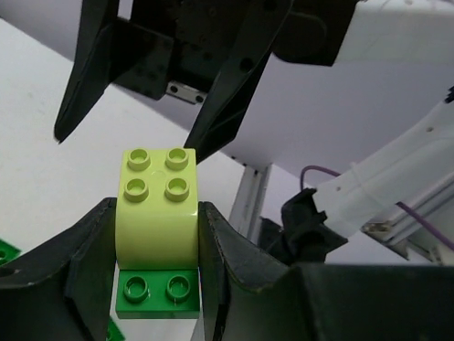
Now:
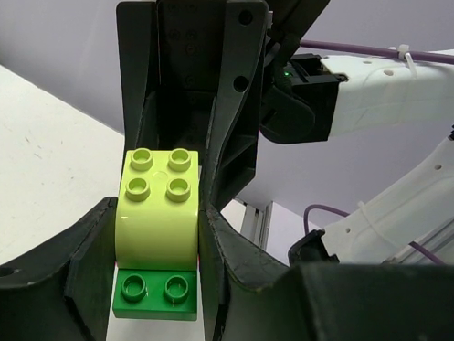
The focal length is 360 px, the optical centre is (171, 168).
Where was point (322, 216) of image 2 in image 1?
[317, 176]
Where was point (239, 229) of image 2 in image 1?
[236, 188]
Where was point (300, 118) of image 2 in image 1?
moved
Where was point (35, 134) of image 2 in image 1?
[38, 90]
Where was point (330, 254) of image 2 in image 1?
[319, 211]
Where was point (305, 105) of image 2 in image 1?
moved
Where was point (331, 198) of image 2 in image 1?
[328, 160]
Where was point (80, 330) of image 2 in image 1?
on the gripper
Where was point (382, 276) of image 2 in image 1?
on the gripper
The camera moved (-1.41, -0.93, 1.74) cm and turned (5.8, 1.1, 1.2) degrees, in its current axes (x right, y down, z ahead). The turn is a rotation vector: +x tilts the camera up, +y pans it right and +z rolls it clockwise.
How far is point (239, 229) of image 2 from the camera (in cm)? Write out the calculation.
Match in image 1: (236, 188)
Lens distortion: small
With the camera's turn undone = (236, 188) rotated by (-5.8, -1.1, -1.2) degrees = (230, 223)
Parallax in x = 230 - 239 = -9 px, too small to triangulate
Depth: about 67.0 cm
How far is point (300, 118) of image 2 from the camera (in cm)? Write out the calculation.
Match in image 1: it moved, so can't triangulate
Depth: about 28.6 cm
